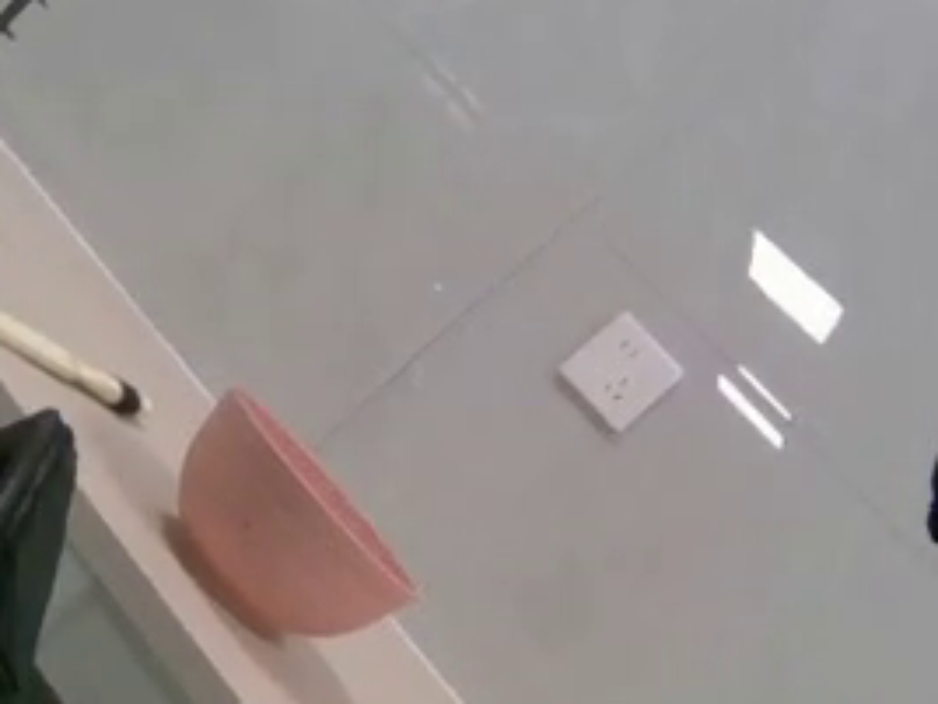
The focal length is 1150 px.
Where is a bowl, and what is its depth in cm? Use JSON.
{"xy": [281, 520], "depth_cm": 53.7}
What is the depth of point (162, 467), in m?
0.636
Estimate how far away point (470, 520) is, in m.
1.103
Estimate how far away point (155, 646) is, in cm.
48.2
